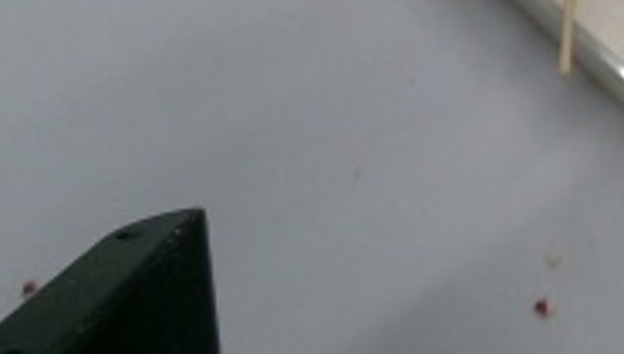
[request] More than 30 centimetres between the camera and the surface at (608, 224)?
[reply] No.
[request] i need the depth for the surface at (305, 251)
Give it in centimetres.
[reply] 15.2 centimetres.
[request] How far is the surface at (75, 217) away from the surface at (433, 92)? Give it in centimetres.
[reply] 8.1 centimetres.
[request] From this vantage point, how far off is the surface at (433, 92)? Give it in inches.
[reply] 6.6 inches.
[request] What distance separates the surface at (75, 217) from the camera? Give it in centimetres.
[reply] 16.2 centimetres.
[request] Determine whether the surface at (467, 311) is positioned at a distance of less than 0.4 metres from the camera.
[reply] Yes.
